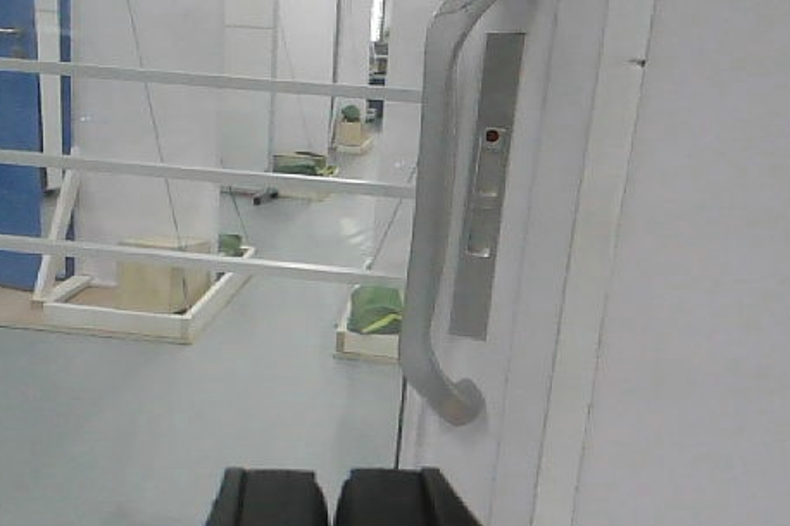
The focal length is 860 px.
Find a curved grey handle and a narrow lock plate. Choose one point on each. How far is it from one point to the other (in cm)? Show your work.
Curved grey handle: at (445, 211), depth ~ 54.5 cm
Narrow lock plate: at (485, 175), depth ~ 57.0 cm
Offset in the image plane ~ 4.0 cm
Depth offset = 57.0 - 54.5 = 2.5 cm
Total distance = sqrt(offset in the image plane**2 + depth offset**2) = sqrt(4.0**2 + 2.5**2) = 4.7 cm
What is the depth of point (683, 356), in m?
0.592
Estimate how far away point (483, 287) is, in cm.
58.5
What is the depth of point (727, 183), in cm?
55.8
